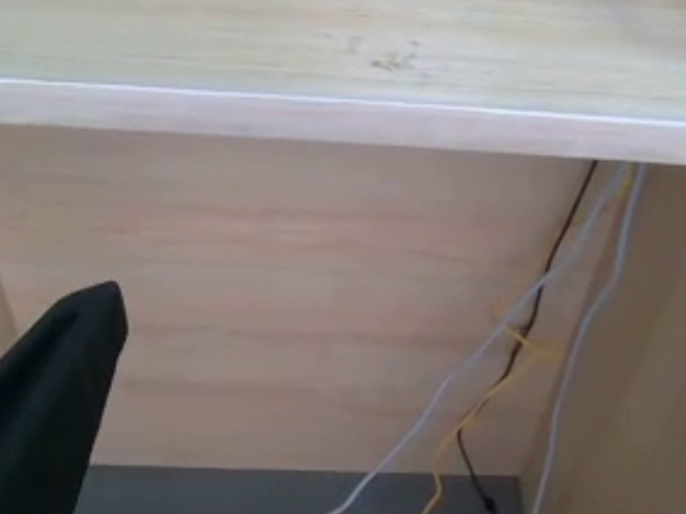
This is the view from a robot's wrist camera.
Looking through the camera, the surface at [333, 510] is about 117.2 cm away.
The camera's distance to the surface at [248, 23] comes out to 34.3 cm.
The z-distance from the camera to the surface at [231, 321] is 102.8 cm.
